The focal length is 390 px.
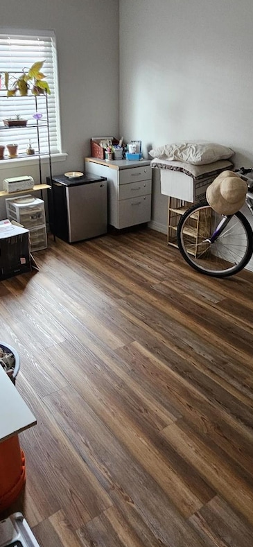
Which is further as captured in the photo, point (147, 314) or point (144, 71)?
point (144, 71)

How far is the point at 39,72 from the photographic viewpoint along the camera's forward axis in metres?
3.45

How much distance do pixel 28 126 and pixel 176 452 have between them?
10.9 feet

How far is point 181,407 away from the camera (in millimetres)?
2022

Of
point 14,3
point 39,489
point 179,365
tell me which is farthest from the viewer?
point 14,3

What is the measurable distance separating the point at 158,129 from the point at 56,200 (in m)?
1.30

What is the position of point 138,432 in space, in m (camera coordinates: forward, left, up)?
(1.87, -0.05, -0.72)

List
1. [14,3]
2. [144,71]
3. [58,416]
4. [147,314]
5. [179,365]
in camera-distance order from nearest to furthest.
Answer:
[58,416] → [179,365] → [147,314] → [14,3] → [144,71]

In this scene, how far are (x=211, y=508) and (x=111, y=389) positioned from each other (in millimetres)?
710

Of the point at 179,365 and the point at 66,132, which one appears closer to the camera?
the point at 179,365

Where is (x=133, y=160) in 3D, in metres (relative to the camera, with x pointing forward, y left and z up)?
(4.05, -0.07, 1.21)

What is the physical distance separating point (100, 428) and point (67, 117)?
3.24 metres

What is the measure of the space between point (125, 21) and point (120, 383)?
12.3 ft

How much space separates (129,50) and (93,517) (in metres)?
4.13

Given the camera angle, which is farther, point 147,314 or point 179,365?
point 147,314

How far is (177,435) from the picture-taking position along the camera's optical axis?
1.87 metres

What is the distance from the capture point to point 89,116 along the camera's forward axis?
418 centimetres

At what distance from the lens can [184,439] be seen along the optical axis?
1851 mm

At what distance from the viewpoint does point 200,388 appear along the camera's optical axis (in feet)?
7.03

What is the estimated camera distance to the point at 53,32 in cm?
360

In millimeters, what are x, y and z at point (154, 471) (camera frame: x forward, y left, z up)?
(1707, -108, -805)

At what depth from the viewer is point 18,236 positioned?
127 inches

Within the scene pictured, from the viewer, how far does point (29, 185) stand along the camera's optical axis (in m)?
3.72
